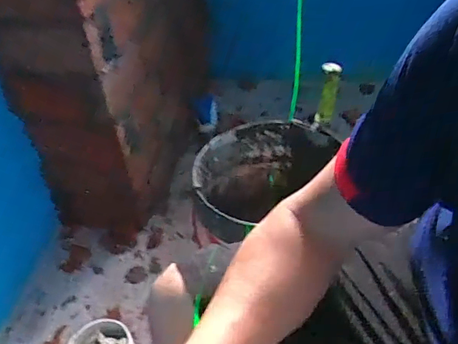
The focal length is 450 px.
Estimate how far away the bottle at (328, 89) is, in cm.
93.5
